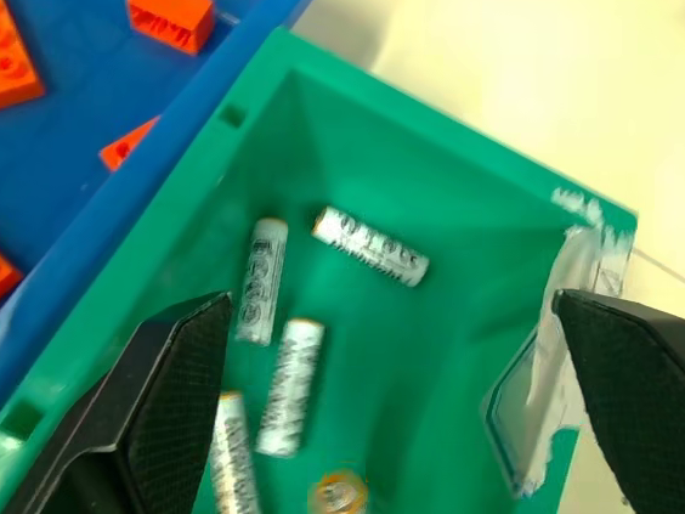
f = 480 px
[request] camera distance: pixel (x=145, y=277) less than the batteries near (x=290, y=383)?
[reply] yes
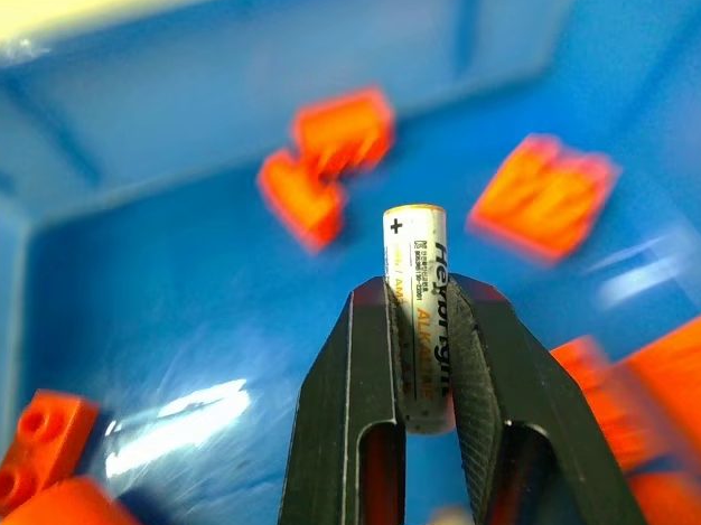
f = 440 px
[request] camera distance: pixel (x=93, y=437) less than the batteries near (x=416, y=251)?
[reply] no
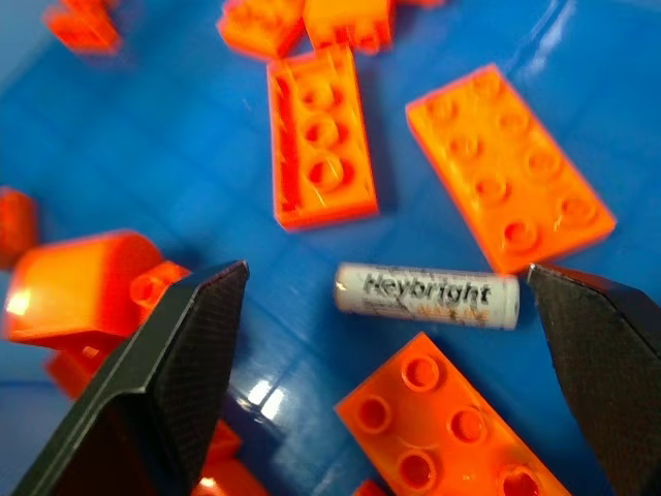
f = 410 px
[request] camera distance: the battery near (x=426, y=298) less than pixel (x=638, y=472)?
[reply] no
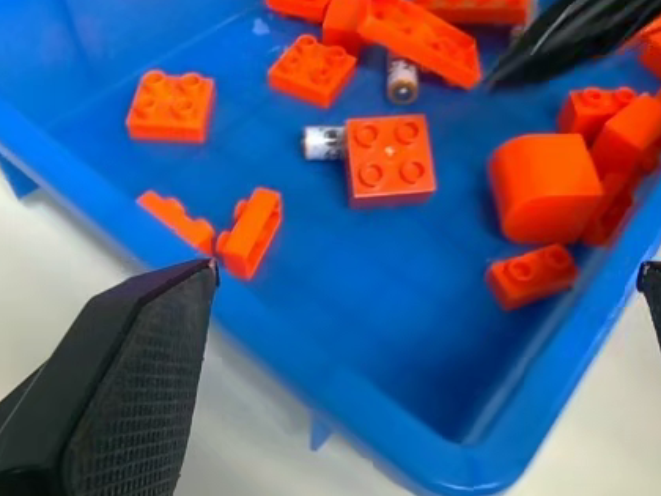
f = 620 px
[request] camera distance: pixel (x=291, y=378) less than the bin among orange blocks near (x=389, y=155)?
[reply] yes
